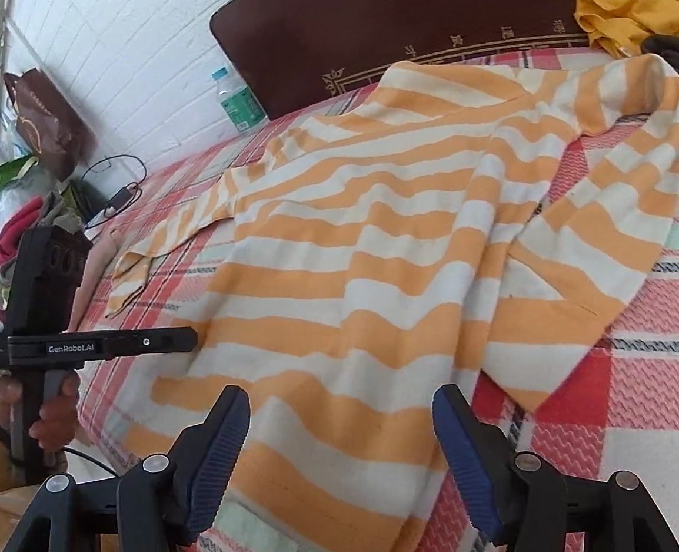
The camera's distance to the surface at (299, 502) is greater than its distance to the surface at (481, 551) by 1.4 in.
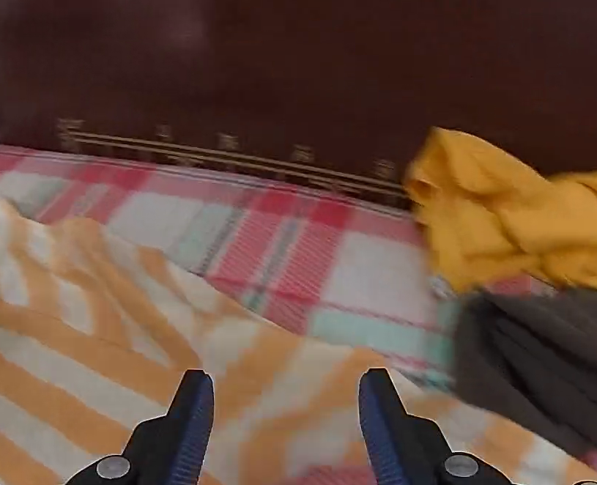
The camera's distance to the surface at (138, 291) is greater than its distance to the surface at (351, 380) by 2.0 in.
